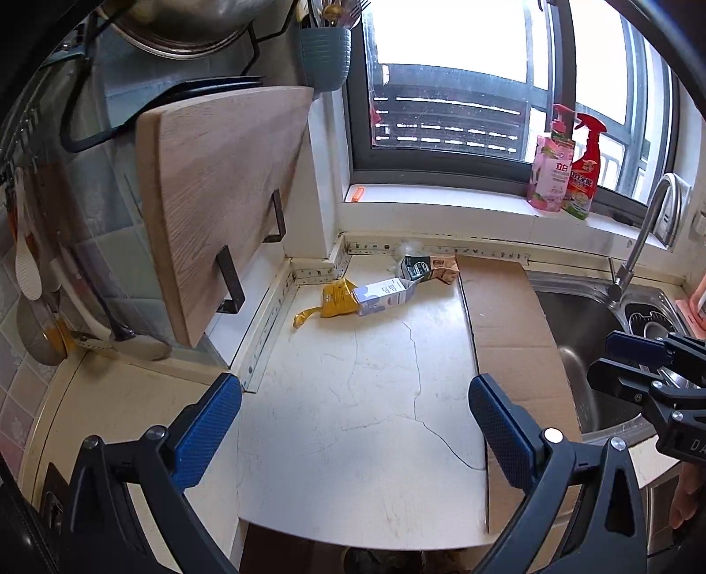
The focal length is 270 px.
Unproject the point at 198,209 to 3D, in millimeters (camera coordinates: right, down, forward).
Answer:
(-113, -66, 171)

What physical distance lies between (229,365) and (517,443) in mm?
365

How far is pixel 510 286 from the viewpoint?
0.473 m

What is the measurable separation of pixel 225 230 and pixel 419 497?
1.162 feet

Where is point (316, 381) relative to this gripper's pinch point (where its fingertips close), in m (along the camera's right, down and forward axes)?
(-0.050, 0.083, 0.243)

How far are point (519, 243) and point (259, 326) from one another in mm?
568

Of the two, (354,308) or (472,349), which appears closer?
(472,349)

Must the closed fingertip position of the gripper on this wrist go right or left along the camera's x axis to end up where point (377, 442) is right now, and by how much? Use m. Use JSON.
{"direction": "right", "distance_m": 0.033}

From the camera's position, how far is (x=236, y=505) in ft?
0.793

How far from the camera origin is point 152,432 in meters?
0.063

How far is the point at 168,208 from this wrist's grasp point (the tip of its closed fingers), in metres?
0.145

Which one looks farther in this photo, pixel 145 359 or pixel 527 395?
pixel 145 359

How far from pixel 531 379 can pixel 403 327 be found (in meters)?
0.224

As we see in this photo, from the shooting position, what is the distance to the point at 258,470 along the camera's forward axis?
0.280 m

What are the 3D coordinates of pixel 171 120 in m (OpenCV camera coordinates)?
(-0.098, -0.097, 0.100)

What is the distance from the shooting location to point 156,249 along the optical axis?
0.491 feet

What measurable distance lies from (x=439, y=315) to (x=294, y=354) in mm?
248

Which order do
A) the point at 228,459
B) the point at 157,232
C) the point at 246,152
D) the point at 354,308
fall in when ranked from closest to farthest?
the point at 157,232 < the point at 246,152 < the point at 228,459 < the point at 354,308

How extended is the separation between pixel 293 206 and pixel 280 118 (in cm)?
20.8

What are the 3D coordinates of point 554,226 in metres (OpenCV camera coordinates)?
(0.472, -0.167, 0.486)

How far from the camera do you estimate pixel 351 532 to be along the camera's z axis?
0.723 feet

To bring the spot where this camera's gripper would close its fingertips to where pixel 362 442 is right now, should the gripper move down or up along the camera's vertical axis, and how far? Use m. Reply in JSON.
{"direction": "down", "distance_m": 0.144}

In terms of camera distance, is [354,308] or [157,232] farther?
[354,308]

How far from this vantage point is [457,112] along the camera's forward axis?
0.506 m

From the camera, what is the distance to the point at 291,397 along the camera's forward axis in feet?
1.173

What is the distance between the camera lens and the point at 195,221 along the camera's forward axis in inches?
6.83

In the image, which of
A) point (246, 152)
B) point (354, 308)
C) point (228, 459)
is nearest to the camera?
point (246, 152)
